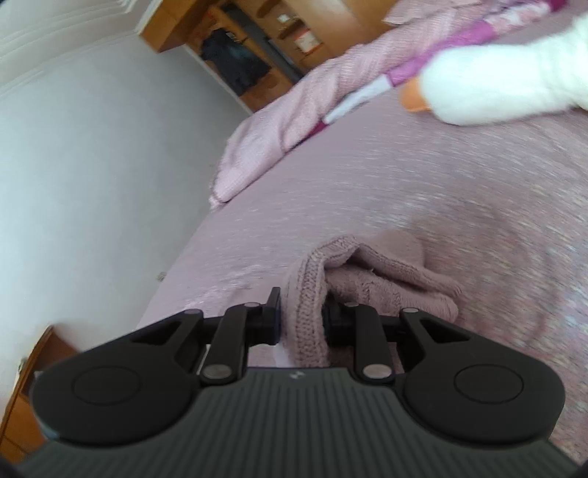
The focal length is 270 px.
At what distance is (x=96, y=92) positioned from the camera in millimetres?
1820

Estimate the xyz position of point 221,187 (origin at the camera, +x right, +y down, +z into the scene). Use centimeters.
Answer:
(-32.5, -18.2, 111.9)

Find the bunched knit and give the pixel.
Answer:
(386,272)

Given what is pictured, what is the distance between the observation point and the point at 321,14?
1.837m

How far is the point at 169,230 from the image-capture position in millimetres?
2151

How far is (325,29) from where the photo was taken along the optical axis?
1941mm

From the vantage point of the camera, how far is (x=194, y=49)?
2916 millimetres

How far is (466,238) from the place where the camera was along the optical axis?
0.802 ft

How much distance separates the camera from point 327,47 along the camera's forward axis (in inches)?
81.48

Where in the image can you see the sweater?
[308, 294]

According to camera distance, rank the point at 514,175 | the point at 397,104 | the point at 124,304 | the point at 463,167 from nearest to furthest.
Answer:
the point at 514,175 < the point at 463,167 < the point at 397,104 < the point at 124,304

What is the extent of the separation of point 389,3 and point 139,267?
2897 millimetres

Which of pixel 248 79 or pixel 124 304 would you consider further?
pixel 248 79

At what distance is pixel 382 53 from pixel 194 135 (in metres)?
2.370

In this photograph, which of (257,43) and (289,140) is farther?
(257,43)

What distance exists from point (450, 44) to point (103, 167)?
2402mm

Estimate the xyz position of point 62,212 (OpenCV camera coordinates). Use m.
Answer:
(-1.715, -0.128, 1.441)

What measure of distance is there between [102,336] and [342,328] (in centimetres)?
205.3

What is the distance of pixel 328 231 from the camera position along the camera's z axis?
1.464ft
